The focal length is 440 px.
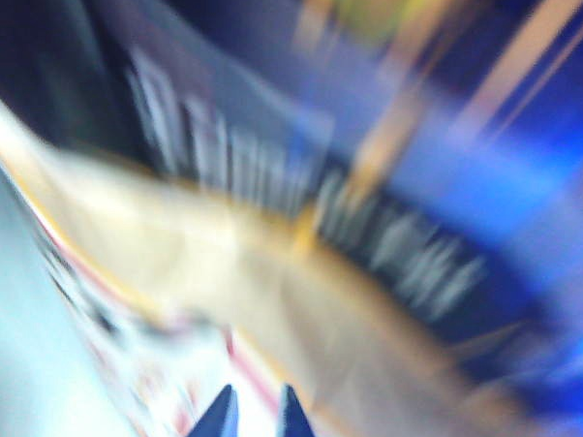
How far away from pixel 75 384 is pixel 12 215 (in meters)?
0.123

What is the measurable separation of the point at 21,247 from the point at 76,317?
62 millimetres

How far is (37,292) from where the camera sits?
285mm

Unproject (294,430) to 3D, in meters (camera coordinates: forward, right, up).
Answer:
(0.081, 0.001, -0.039)

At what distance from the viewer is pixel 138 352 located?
278 millimetres

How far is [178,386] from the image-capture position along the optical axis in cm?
27.4

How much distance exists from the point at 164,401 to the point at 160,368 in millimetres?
19

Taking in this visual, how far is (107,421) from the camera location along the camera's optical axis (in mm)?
261

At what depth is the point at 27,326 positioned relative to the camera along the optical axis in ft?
0.900

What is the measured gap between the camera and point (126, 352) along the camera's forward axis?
0.907ft

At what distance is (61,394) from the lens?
0.262 m

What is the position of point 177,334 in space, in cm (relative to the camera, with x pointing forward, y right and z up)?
(28.8, -7.4, -7.5)

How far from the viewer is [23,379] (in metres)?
0.261

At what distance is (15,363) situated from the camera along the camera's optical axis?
0.263 meters

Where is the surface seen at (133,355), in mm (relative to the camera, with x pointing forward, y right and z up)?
(276, -98, -85)

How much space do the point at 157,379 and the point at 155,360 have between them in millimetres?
11
